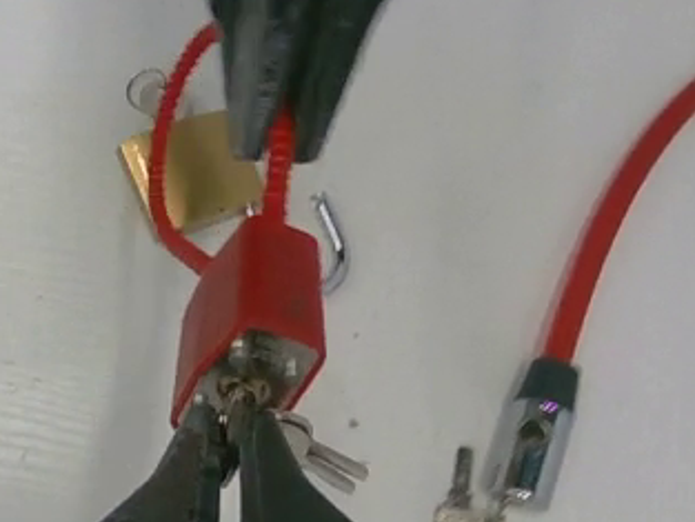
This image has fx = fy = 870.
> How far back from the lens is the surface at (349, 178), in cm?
about 36.9 cm
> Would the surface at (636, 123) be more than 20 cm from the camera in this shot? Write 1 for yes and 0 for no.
1
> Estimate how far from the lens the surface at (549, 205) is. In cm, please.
about 40.5 cm
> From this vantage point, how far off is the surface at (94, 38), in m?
about 0.341 m
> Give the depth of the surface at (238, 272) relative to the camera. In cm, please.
about 15.0 cm
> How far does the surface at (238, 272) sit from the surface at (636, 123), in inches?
about 13.1 in
